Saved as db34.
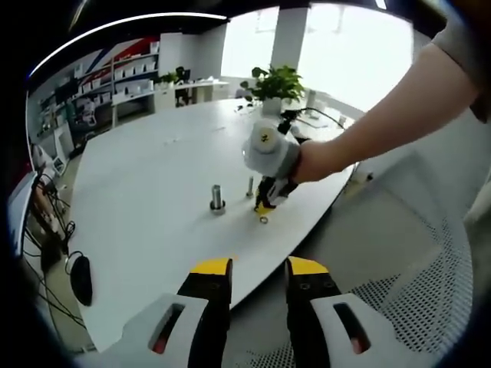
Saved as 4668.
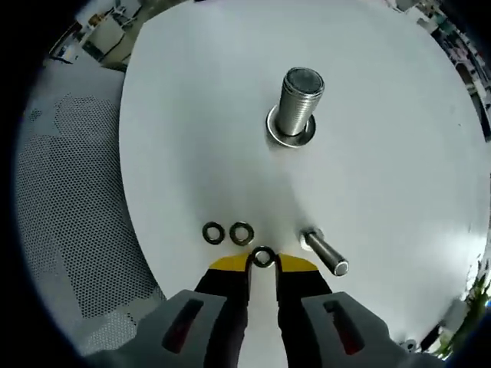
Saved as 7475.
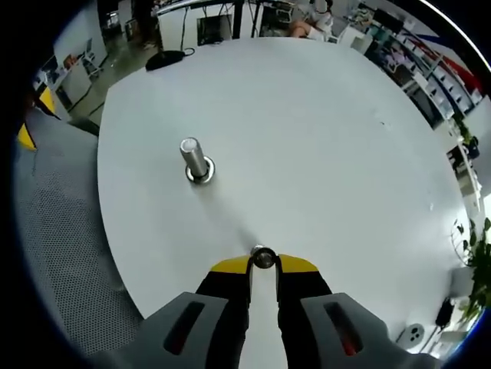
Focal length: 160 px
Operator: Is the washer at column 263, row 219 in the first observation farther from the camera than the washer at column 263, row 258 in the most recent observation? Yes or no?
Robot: Yes.
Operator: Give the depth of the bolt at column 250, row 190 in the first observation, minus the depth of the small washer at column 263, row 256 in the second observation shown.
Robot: 263 millimetres.
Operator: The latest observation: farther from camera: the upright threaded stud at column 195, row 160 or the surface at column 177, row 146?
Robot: The surface at column 177, row 146.
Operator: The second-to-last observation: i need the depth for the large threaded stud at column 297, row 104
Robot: 69 millimetres.
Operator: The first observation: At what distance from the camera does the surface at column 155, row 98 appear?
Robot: 2229 millimetres.
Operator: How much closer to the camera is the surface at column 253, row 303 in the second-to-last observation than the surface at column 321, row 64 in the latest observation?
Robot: 240 millimetres.
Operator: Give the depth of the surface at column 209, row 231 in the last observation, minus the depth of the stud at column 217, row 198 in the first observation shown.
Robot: -150 millimetres.
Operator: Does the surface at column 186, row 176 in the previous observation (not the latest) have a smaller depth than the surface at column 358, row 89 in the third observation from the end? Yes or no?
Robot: Yes.
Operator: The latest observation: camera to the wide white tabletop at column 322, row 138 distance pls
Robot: 241 millimetres.
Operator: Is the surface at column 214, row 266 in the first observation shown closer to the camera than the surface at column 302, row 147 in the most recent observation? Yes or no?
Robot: Yes.
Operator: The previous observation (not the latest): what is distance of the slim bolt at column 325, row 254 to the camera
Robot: 75 millimetres.
